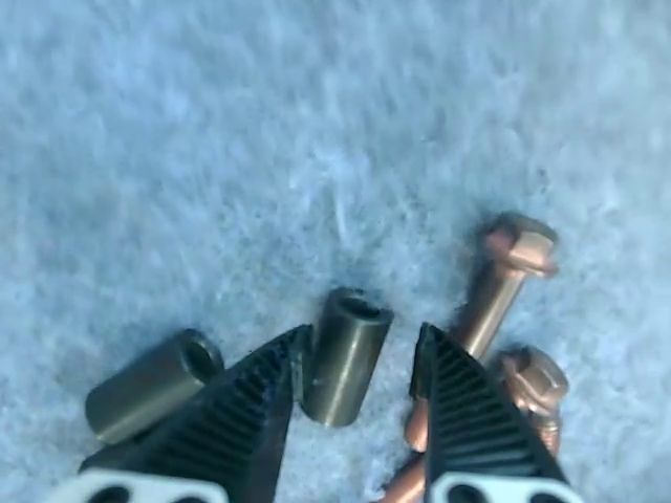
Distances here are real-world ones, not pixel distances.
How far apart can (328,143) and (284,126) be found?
11 millimetres

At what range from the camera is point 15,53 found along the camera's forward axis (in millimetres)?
108

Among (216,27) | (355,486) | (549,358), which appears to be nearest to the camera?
(216,27)

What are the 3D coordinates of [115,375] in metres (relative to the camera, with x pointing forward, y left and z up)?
(0.130, 0.063, -0.034)

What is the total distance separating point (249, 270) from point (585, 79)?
0.312ft

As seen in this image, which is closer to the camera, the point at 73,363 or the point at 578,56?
the point at 578,56

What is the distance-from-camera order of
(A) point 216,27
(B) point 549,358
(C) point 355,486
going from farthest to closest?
(C) point 355,486 → (B) point 549,358 → (A) point 216,27

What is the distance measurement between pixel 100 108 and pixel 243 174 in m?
0.036

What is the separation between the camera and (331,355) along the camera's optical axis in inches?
4.74

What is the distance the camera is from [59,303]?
12.9cm

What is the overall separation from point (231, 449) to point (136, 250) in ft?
0.209

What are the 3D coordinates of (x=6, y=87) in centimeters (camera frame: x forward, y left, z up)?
(11.0, 8.0, 3.8)

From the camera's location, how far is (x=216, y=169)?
0.117 metres

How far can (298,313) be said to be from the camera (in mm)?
131

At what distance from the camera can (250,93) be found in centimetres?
11.1

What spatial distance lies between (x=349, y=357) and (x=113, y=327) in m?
0.067

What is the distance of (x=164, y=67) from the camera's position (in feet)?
0.357

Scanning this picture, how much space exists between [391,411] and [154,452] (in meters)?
0.079

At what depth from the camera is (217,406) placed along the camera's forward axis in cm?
9.3

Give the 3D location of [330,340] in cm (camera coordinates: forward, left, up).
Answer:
(12.1, 0.5, -2.3)

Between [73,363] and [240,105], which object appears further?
[73,363]

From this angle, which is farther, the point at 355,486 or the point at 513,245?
the point at 355,486

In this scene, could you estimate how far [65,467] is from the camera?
5.90 inches
